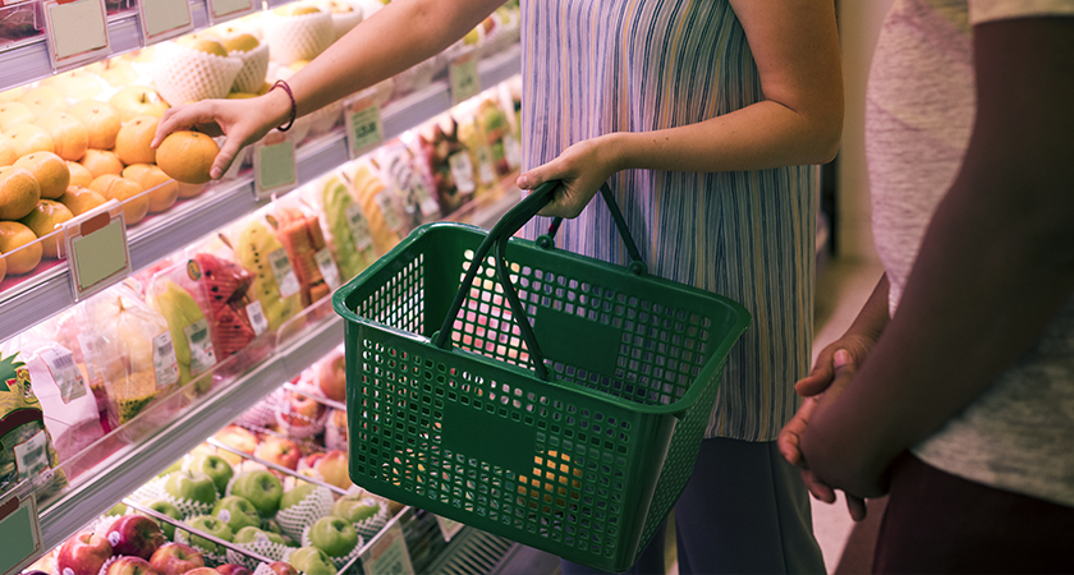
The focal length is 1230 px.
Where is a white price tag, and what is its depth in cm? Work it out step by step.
Position in the image: (274, 165)
Edges: (269, 196), (279, 132)
Apparent size = √((279 − 269)² + (196 − 132)²) = 65 px
Real size ≈ 8.8 cm
Depth = focal length × real size / apparent size = 1230 × 8.8 / 65 = 166.5 cm
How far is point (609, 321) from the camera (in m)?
1.459
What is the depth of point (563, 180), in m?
1.306
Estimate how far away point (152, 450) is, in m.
1.565
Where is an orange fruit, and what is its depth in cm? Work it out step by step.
Position in the image: (187, 156)
Edges: (156, 153), (215, 159)
Apparent size = √((215 − 156)² + (159 − 153)²) = 59 px
Real size ≈ 7.4 cm
Depth = focal length × real size / apparent size = 1230 × 7.4 / 59 = 154.3 cm
